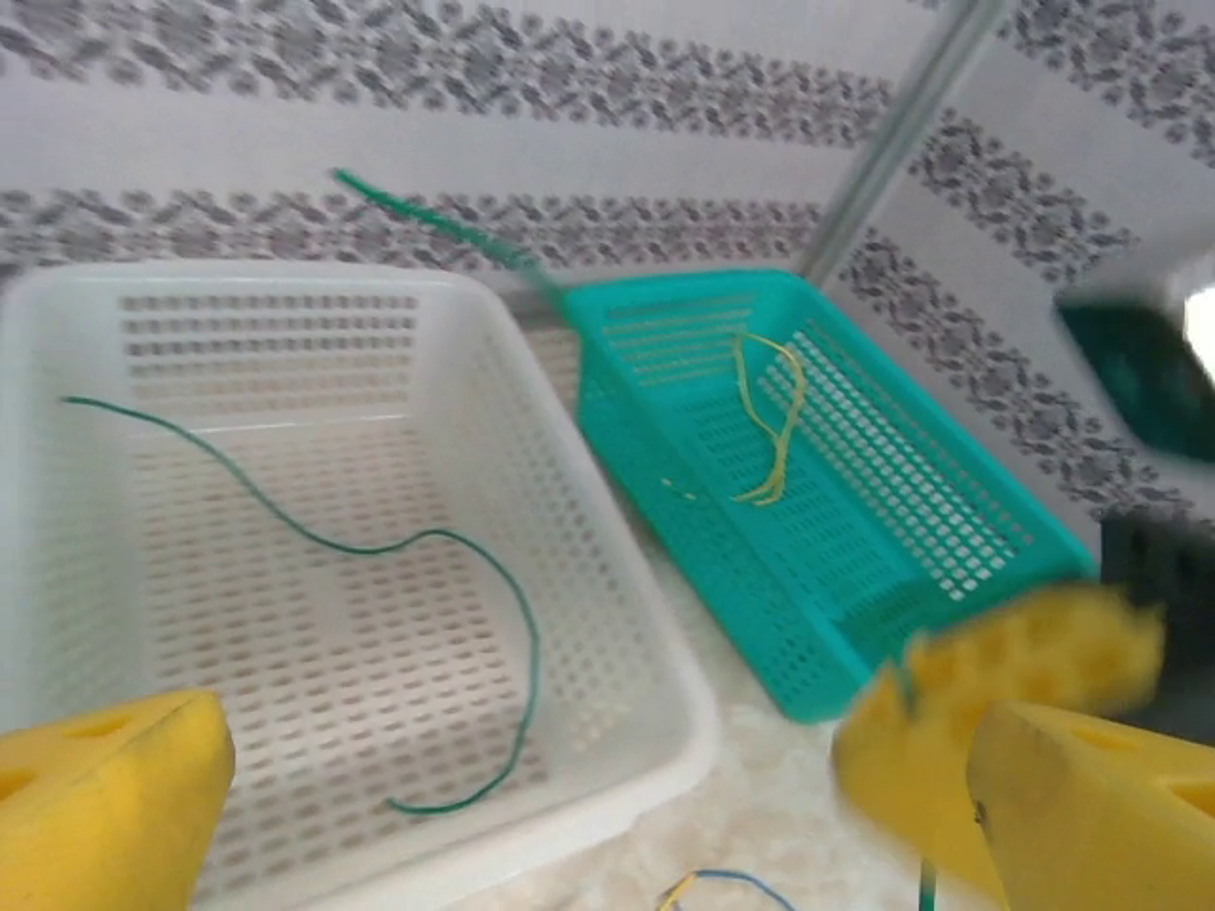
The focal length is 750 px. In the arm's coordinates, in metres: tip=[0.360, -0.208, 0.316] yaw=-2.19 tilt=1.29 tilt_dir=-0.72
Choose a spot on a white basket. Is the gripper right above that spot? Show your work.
White basket: at (249, 279)
Going straight down, the gripper lands: below the picture
Error right in the picture ~ -0.146 m
Error up in the picture ~ 0.333 m
Picture right, in the arm's axes = (cos(yaw), sin(yaw)) = (cos(-2.19), sin(-2.19)) = (-0.580, -0.814)
Picture up, in the arm's axes = (-sin(yaw), cos(yaw)) = (0.814, -0.580)
Move = error right * picture right + error up * picture up = -0.146 * (-0.580, -0.814) + 0.333 * (0.814, -0.580) = (0.356, -0.074) m
New position = tip + move = (0.360, -0.208) + (0.356, -0.074) = (0.716, -0.282) m
Distance to move = sqrt(0.356**2 + (-0.074)**2) = 0.364 m
Lined up (within 0.02 m)? 0.364 >= 0.02, so no
